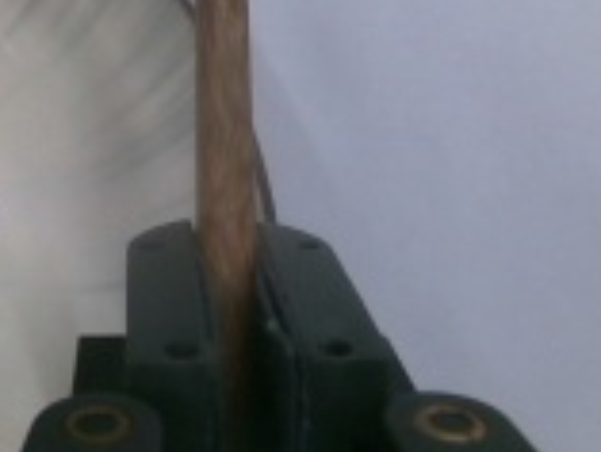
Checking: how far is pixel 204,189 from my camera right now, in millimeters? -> around 104 mm
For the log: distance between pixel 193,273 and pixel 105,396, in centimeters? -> around 2.3 cm
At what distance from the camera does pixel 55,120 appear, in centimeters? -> around 13.8 cm
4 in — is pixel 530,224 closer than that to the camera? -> no
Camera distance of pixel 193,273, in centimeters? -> around 9.3 cm
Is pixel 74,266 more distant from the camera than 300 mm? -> no
